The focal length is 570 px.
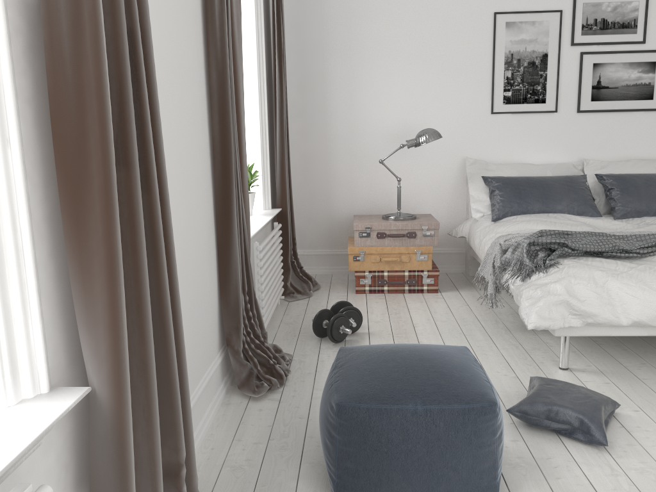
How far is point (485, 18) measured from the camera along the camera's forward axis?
4.66 metres

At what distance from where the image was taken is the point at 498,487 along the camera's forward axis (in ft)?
5.92

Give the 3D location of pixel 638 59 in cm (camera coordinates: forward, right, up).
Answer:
(466, 254, 153)

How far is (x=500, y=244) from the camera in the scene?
135 inches

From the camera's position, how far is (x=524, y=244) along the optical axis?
3.10m

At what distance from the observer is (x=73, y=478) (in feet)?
4.22

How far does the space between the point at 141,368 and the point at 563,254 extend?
2.46 metres

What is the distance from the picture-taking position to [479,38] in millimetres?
4691

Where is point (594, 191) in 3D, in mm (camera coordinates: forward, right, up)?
(4562, 2143, 435)

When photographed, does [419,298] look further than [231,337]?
Yes

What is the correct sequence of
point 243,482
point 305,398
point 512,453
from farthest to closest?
point 305,398 > point 512,453 > point 243,482

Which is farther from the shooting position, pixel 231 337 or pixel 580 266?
pixel 580 266

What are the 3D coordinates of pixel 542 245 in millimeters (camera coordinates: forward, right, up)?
(3091, 1169, 2)

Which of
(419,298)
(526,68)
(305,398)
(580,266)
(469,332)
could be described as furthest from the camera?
(526,68)

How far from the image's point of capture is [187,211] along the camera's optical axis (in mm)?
2182

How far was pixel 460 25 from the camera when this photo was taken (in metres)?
4.68

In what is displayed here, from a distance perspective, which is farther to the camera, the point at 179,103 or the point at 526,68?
the point at 526,68

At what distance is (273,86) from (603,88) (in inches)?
108

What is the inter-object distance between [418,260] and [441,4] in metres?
2.13

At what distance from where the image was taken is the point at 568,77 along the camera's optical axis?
15.5 ft

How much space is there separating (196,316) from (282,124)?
228 centimetres

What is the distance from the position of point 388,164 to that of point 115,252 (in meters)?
3.95

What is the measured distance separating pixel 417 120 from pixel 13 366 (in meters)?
4.18
